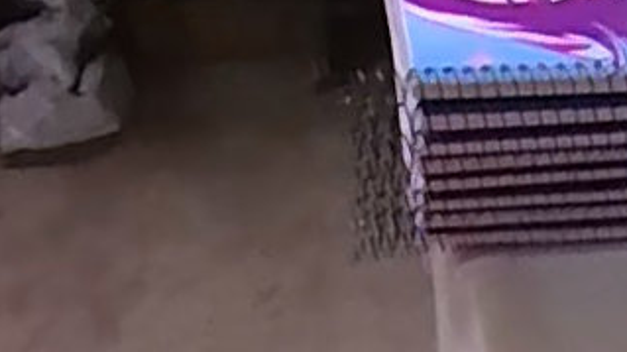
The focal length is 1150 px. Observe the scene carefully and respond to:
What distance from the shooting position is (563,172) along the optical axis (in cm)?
40.6

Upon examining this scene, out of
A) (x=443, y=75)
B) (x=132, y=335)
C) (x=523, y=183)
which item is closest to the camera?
(x=443, y=75)

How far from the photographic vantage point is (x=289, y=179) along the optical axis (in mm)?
1521

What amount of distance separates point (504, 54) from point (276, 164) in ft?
3.789

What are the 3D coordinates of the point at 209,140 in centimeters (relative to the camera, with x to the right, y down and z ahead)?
(-13.6, -4.7, 154.0)

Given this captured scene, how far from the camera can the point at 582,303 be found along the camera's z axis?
16.69 inches

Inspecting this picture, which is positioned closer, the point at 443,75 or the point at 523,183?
the point at 443,75

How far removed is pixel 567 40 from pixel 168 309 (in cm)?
114.5

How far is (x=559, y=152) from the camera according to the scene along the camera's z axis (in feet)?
1.295

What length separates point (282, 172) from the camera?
1523 mm

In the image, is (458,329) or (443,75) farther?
(458,329)

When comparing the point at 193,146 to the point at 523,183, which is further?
the point at 193,146

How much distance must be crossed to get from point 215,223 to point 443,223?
1116mm

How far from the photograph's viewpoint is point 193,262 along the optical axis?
1.502 meters

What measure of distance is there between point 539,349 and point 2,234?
1.255 meters

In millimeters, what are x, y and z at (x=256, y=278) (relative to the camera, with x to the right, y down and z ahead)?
(-71, 128, 1481)

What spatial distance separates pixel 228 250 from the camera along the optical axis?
4.922 feet

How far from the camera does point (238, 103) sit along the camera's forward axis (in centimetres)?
152.2

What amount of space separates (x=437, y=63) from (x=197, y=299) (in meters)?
1.129

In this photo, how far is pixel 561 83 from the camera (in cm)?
37.4

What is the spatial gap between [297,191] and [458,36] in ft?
3.730

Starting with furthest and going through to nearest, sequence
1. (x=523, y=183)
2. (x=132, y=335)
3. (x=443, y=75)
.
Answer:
(x=132, y=335) > (x=523, y=183) > (x=443, y=75)

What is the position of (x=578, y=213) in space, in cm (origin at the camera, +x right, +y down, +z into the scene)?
(9.9, 1.4, 42.8)
